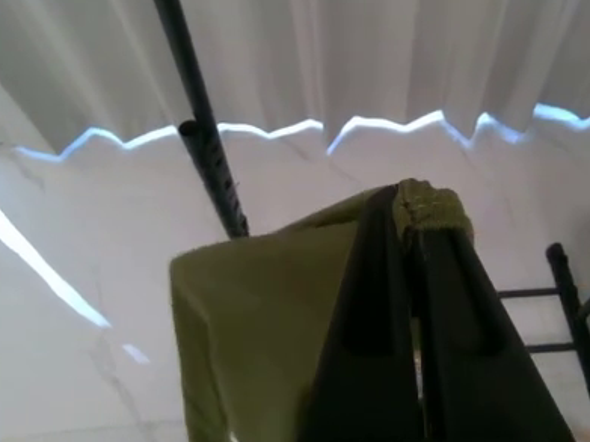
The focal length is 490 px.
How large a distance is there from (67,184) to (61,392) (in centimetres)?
58.6

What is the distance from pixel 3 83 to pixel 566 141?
1563 millimetres

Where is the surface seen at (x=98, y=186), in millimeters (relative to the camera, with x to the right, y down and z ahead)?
(-545, -99, 1466)

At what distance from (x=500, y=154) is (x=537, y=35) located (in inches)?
14.35

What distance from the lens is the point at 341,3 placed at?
1.126 m

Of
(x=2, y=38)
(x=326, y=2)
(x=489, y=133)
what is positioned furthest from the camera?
(x=489, y=133)

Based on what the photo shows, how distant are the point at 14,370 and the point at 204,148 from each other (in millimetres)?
931

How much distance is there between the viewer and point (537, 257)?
1.226m

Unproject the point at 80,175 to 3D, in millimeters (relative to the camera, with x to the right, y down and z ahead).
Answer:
(-604, -130, 1493)

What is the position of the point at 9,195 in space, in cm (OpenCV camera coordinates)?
(-78.4, -7.2, 147.4)

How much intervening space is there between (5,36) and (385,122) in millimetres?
992

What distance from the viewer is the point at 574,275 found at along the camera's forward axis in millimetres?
1185

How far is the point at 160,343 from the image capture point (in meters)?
1.215

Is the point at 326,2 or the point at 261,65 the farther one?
the point at 261,65

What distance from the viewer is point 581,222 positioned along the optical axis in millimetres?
1262

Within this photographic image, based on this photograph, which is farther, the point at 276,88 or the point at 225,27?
the point at 276,88

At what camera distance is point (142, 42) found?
3.969ft

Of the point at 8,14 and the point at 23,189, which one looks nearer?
the point at 8,14

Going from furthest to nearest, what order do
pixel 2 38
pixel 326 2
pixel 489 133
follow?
pixel 489 133 → pixel 2 38 → pixel 326 2

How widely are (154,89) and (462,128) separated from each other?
88.3 cm

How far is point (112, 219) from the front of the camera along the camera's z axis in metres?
1.407

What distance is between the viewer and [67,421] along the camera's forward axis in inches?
44.97

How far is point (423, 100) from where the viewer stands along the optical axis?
4.584ft
